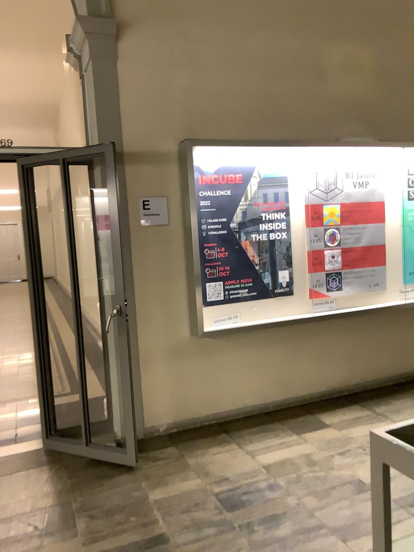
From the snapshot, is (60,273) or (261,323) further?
(261,323)

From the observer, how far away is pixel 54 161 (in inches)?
124

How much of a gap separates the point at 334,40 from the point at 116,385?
3327 millimetres

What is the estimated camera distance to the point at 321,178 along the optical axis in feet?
12.9

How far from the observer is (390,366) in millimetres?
4383

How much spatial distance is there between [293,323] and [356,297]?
2.08 ft

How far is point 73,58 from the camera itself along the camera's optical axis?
11.6ft

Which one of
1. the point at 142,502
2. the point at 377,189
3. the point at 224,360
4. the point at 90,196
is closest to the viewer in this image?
the point at 142,502

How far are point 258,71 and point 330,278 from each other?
71.6 inches

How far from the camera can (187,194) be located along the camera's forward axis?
3506 mm

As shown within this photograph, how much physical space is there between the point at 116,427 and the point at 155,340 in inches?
26.5

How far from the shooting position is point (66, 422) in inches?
132

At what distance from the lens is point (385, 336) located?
170 inches

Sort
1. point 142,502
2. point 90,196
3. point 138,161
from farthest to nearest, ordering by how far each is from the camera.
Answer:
point 138,161, point 90,196, point 142,502

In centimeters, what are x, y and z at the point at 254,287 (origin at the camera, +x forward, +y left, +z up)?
(374, -39, -14)

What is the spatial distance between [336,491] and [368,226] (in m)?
2.35

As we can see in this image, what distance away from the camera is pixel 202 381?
3.67 meters

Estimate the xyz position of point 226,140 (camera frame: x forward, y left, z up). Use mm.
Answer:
(3641, -161, 1028)

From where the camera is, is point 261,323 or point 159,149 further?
point 261,323

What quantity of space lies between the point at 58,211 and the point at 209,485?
7.17 feet

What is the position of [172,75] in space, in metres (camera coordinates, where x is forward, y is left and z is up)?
(3.44, 0.25, 1.45)

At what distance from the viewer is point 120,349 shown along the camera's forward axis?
117 inches

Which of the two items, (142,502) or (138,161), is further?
(138,161)
